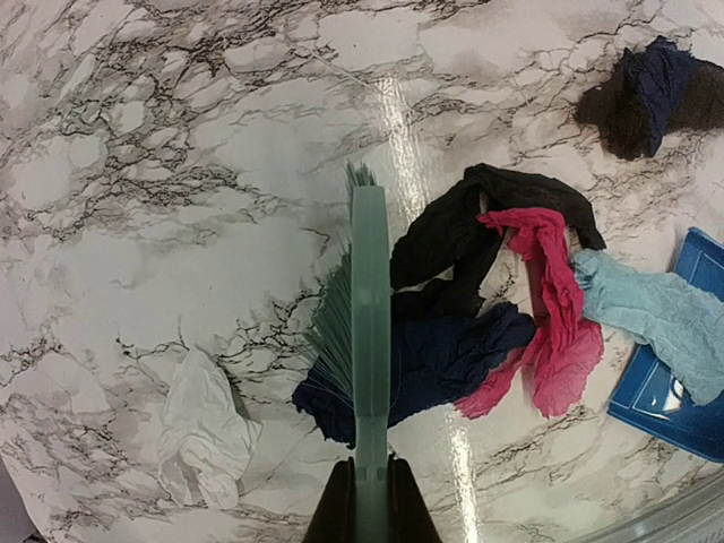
Input: In this picture, how far from the camera is the spot at pixel 195,160 (cm)? Answer in JSON.
Output: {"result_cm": 19.9}
Input: How far is the spot at pixel 544,336 from me, looking through this camera (cm)? Answer in JSON.
Output: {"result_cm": 19.1}
Input: Guess how far the spot at pixel 85,304 is from the lens. (Unit: cm) Answer in JSON.
Output: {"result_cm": 21.2}
Input: i need the depth for the spot at pixel 127,275
(Unit: cm) Answer in JSON.
Output: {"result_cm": 20.8}
Input: Work out how far the spot at pixel 97,502 is from the camera's viewpoint. (Unit: cm) Answer in JSON.
Output: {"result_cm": 23.4}
